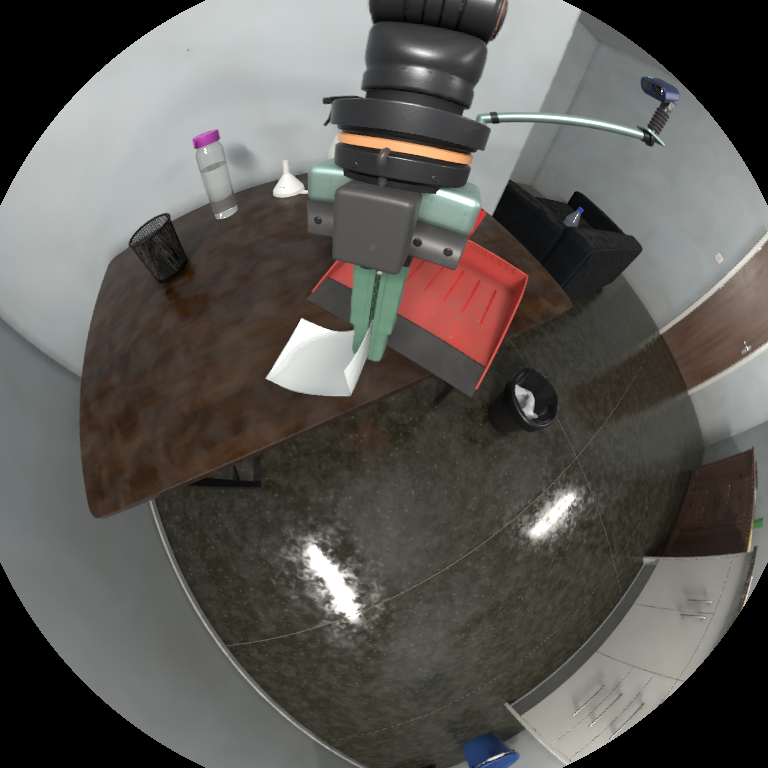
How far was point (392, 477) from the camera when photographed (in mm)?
890

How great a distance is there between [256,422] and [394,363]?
168mm

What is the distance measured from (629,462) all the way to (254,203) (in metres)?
2.122

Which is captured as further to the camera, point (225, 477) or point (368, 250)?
point (225, 477)

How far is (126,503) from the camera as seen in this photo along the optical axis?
7.01 inches

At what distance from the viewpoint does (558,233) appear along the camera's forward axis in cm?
83.7

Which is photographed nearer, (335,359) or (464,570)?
(335,359)

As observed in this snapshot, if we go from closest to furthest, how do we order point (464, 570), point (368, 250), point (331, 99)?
point (368, 250)
point (331, 99)
point (464, 570)

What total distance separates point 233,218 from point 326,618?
4.060 ft

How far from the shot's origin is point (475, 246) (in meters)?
0.337

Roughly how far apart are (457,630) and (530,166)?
4.447 meters

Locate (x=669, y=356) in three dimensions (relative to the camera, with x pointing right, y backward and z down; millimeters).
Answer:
(3250, -1566, -313)

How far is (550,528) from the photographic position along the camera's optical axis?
0.856m

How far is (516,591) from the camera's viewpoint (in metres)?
0.736

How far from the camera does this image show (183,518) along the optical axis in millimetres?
702

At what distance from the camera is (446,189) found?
0.270ft

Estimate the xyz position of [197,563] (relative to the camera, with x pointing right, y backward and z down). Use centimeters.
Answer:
(-74.2, -64.1, 71.4)

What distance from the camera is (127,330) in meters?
0.263

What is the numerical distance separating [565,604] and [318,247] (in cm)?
169.8

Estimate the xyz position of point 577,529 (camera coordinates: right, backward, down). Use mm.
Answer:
(954, -856, 717)

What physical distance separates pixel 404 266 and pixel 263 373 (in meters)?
0.210

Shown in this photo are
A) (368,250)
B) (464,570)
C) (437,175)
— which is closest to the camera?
(437,175)

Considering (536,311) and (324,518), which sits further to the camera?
(324,518)
